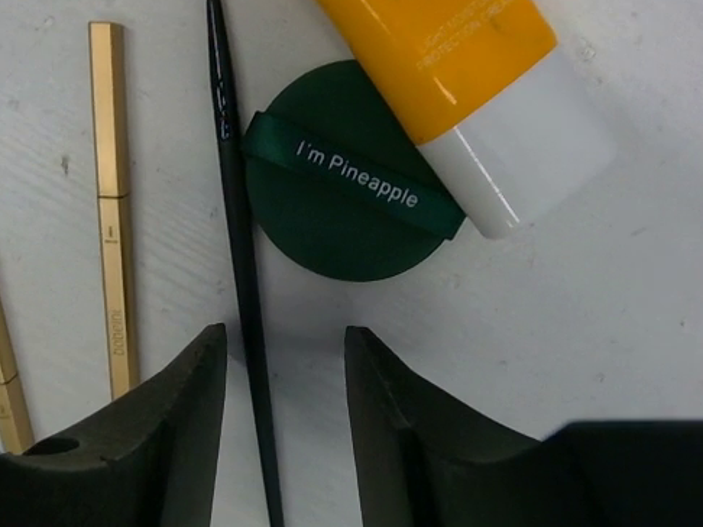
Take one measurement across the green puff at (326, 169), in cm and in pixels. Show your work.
Physical size ≈ 5.1 cm
Edge pixels: (275, 97), (398, 272)
Size in pixels = √((398 − 275)² + (272 − 97)²) = 214 px
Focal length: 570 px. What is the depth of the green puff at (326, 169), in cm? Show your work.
Distance = focal length × physical size / size in pixels = 570 × 5.1 / 214 = 13.6 cm
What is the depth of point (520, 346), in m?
0.150
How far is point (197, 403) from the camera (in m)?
0.099
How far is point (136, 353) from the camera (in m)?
0.156
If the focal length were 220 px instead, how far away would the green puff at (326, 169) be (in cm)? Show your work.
Distance = focal length × physical size / size in pixels = 220 × 5.1 / 214 = 5.2 cm
